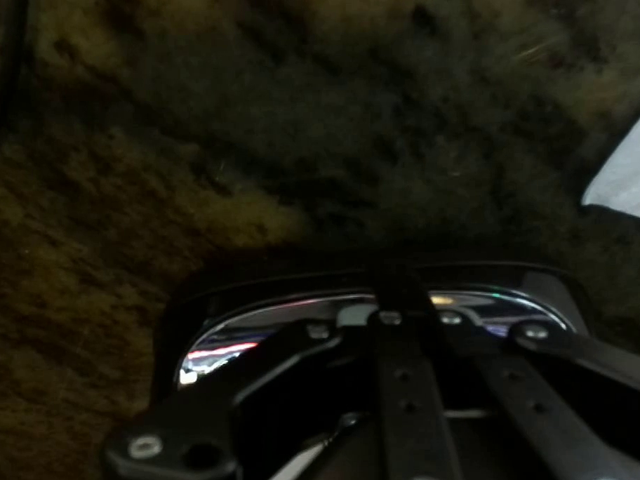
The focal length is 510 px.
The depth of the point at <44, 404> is 0.285 m.
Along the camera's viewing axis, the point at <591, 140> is 0.184 m out.
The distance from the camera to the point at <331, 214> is 0.202 m.
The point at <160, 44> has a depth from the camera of 0.156 m.
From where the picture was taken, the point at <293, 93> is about 0.169 m away.
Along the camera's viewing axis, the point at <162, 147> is 0.180 m out.
